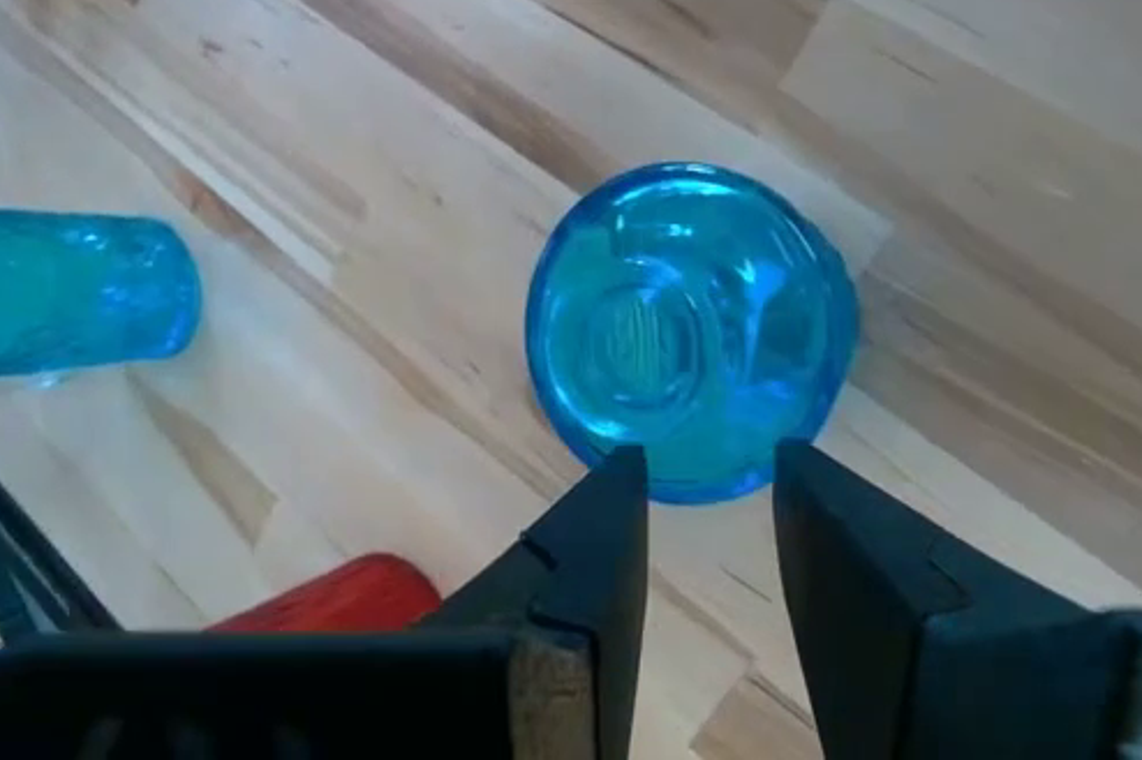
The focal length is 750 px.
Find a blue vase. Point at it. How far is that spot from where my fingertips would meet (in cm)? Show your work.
Where the fingertips would meet: at (712, 471), depth: about 10.9 cm
Blue vase: at (26, 289), depth: about 26.6 cm
Forward = object depth - fingertip depth = 26.6 - 10.9 = 15.7 cm
Right of the fingertips: about -23.1 cm
Down from the fingertips: about -3.8 cm
Distance = sqrt(forward^2 + right^2 + down^2) = sqrt(15.7^2 + (-23.1)^2 + (-3.8)^2) = 28.2 cm
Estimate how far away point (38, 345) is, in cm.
27.4
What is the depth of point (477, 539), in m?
0.276
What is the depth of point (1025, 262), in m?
0.193
